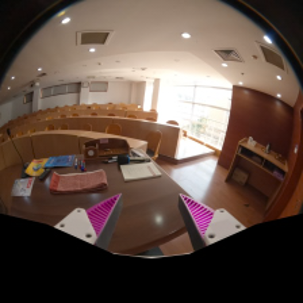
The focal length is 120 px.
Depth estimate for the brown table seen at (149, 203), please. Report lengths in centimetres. 55.7 centimetres
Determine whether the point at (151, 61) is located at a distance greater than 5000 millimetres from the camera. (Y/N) N
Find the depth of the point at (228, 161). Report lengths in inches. 119.1 inches
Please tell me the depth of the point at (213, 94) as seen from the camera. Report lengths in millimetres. 3766 millimetres
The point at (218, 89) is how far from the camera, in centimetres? 351.9 centimetres
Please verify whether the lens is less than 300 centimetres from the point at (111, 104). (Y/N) N
